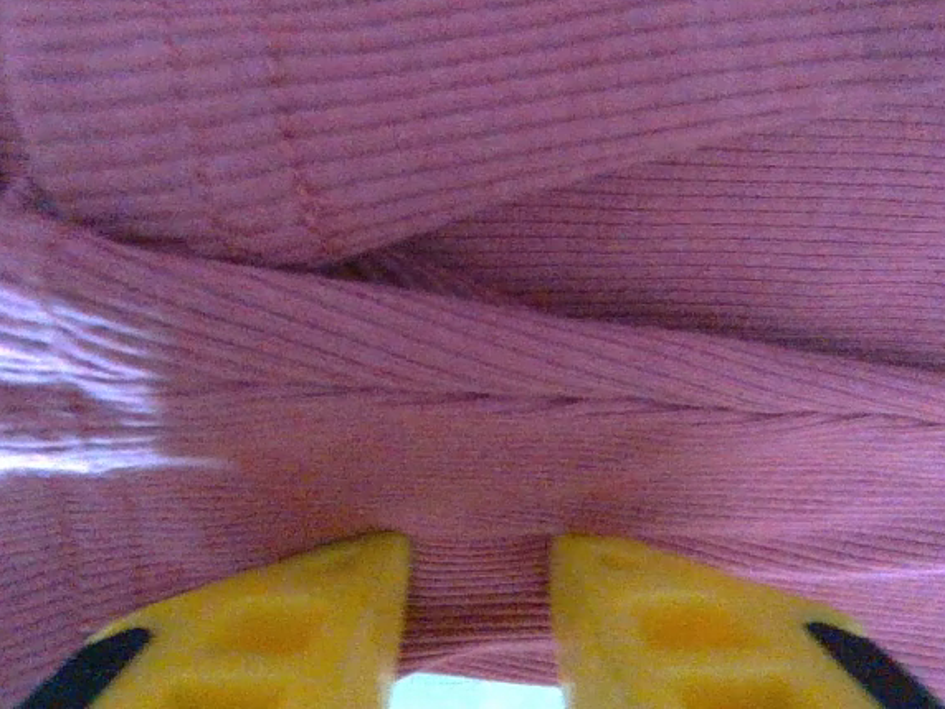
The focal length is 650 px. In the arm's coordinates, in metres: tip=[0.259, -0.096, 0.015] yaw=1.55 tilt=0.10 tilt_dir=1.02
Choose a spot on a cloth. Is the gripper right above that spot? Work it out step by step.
Cloth: at (481, 237)
Going straight down, the gripper lands at: (475, 560)
Error right in the image ≈ 0.001 m
Error up in the image ≈ 0.049 m
Image right, in the arm's axes = (cos(yaw), sin(yaw)) = (cos(1.55), sin(1.55)) = (0.021, 1.000)
Image up, in the arm's axes = (-sin(yaw), cos(yaw)) = (-1.000, 0.021)
Move = error right · image right + error up · image up = 0.001 · (0.021, 1.000) + 0.049 · (-1.000, 0.021) = (-0.049, 0.002) m
Target = tip + move = (0.259, -0.096) + (-0.049, 0.002) = (0.210, -0.094) m
Distance to move = √((-0.049)² + 0.002²) = 0.049 m
Lined up (within 0.02 m)? 0.049 ≥ 0.02, so no
